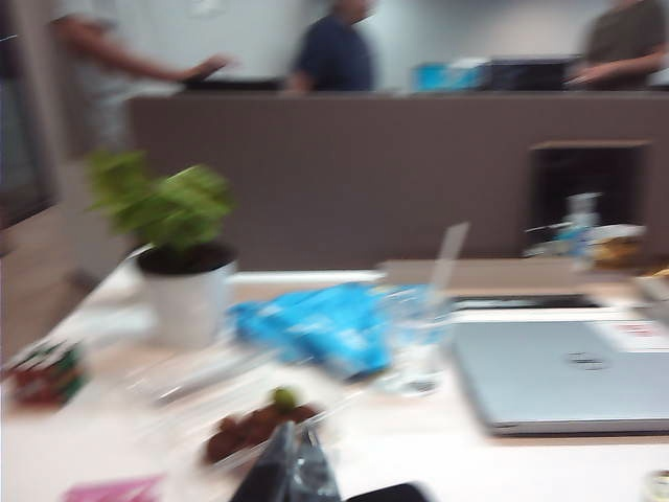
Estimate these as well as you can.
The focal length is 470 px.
Distance from the fingertips to the fruit container @ 257,429: 40.7 cm.
